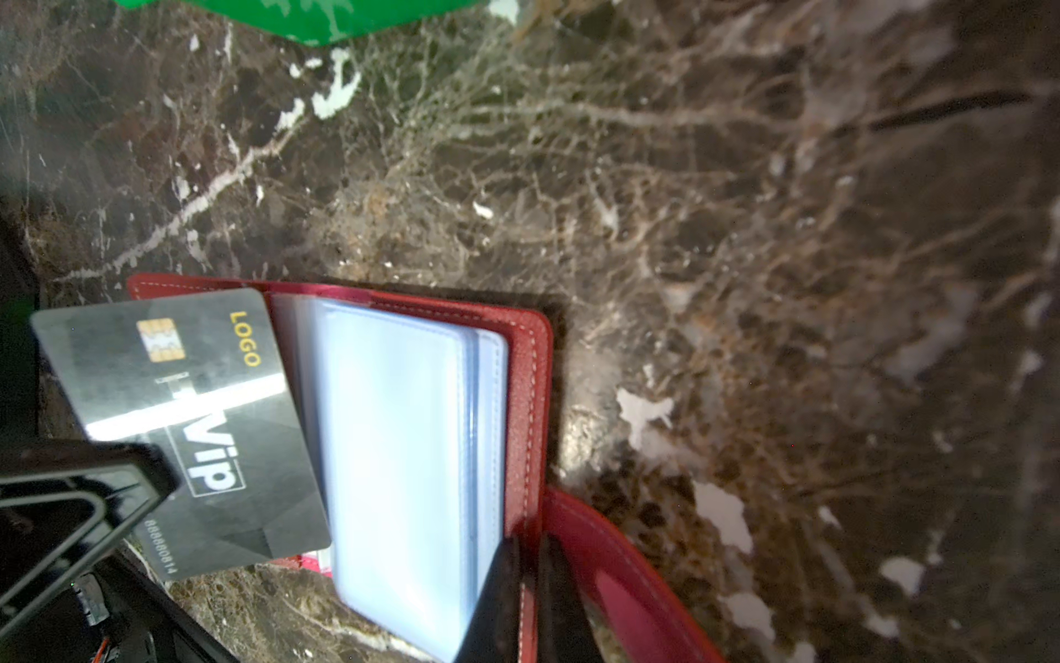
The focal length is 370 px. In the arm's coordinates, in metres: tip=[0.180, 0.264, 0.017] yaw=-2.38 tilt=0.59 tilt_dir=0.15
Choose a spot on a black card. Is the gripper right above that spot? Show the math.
Black card: at (189, 424)
Where the gripper would land: (533, 542)
Error right in the image ≈ -0.095 m
Error up in the image ≈ 0.027 m
Image right, in the arm's axes = (cos(yaw), sin(yaw)) = (cos(-2.38), sin(-2.38)) = (-0.724, -0.690)
Image up, in the arm's axes = (-sin(yaw), cos(yaw)) = (0.690, -0.724)
Move = error right · image right + error up · image up = -0.095 · (-0.724, -0.690) + 0.027 · (0.690, -0.724) = (0.087, 0.046) m
Target = tip + move = (0.180, 0.264) + (0.087, 0.046) = (0.267, 0.310) m
Distance to move = √(0.087² + 0.046²) = 0.098 m
Lined up (within 0.02 m)? 0.098 ≥ 0.02, so no
